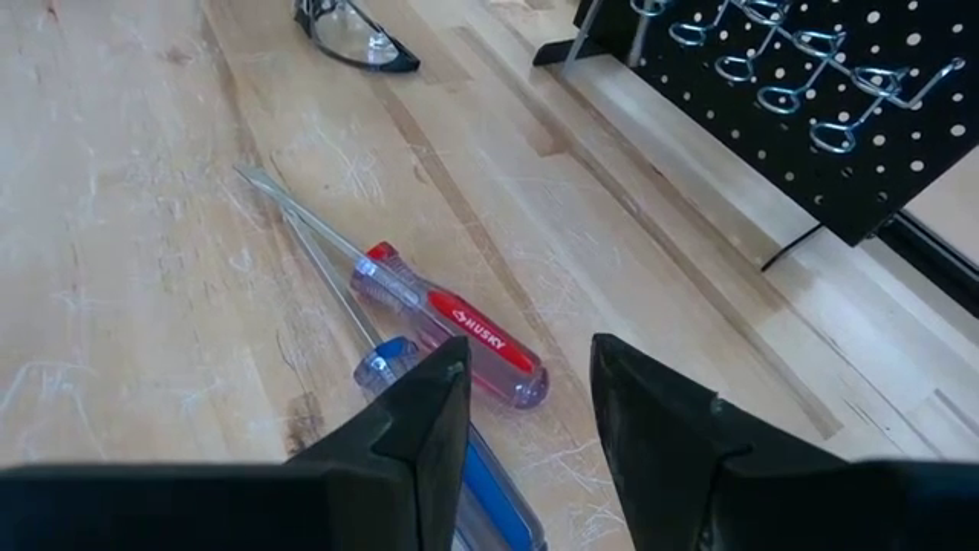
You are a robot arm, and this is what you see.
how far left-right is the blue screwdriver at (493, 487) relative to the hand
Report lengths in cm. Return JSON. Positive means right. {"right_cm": -0.8}
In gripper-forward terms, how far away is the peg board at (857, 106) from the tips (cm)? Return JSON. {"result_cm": 22.5}
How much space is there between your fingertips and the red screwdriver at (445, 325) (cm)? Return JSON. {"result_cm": 12.6}
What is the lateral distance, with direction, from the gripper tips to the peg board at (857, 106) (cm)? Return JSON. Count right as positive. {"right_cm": 21.8}
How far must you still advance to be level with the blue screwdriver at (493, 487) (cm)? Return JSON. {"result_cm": 6.0}
